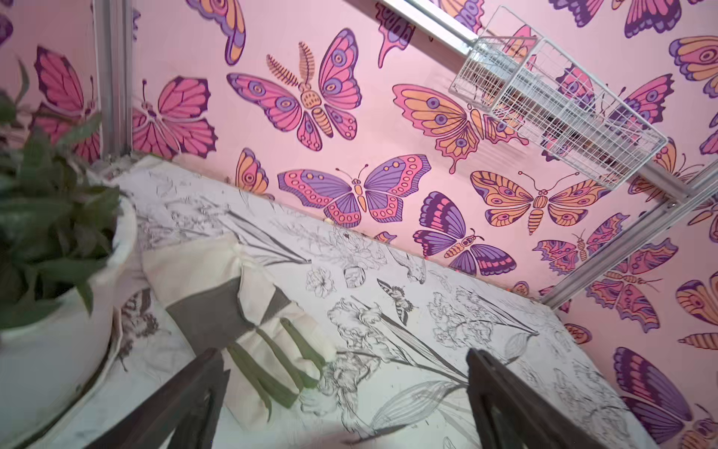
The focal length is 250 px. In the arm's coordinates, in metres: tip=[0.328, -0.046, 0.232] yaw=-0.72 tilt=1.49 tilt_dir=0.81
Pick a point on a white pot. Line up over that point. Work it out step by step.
White pot: at (53, 351)
Going straight down, the gripper lands: below the image
Gap right in the image ≈ -0.144 m
Gap up in the image ≈ 0.041 m
Image right, in the arm's axes = (cos(yaw), sin(yaw)) = (cos(-0.72), sin(-0.72)) = (0.752, -0.659)
Image up, in the arm's axes = (-sin(yaw), cos(yaw)) = (0.659, 0.752)
Move = gap right · image right + gap up · image up = -0.144 · (0.752, -0.659) + 0.041 · (0.659, 0.752) = (-0.081, 0.126) m
New position = tip + move = (0.328, -0.046) + (-0.081, 0.126) = (0.247, 0.080) m
Distance to move = √((-0.081)² + 0.126²) = 0.150 m
Already lined up (within 0.02 m)? 0.150 ≥ 0.02, so no
